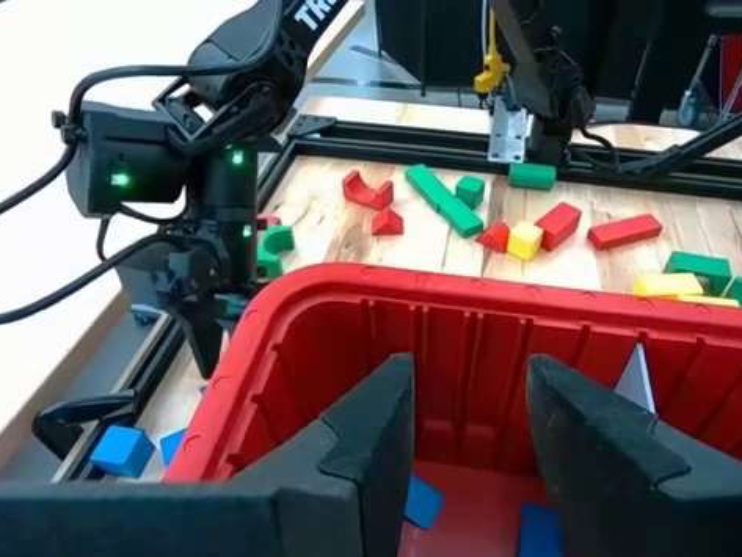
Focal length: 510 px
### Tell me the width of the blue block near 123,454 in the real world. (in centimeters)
Approx. 4.0 cm.

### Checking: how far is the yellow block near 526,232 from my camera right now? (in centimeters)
Approx. 59.3 cm.

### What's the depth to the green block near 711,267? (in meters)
Approx. 0.559 m.

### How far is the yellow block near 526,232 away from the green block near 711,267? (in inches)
Approx. 8.1 in.

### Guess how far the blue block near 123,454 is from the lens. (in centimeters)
Approx. 40.1 cm.

